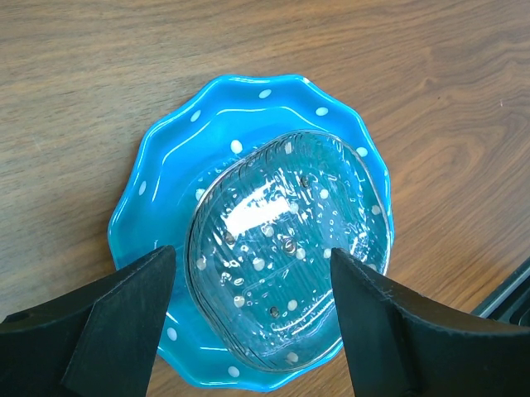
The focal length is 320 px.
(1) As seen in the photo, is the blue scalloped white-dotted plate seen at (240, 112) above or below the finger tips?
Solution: The blue scalloped white-dotted plate seen at (240, 112) appears above the finger tips in the photo.
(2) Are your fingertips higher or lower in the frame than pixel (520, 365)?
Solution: The fingertips are higher in the frame.
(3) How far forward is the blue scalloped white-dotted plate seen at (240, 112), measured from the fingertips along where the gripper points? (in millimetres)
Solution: About 90 millimeters.
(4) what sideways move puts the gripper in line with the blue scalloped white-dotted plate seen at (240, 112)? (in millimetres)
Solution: Approximately 9 millimeters left.
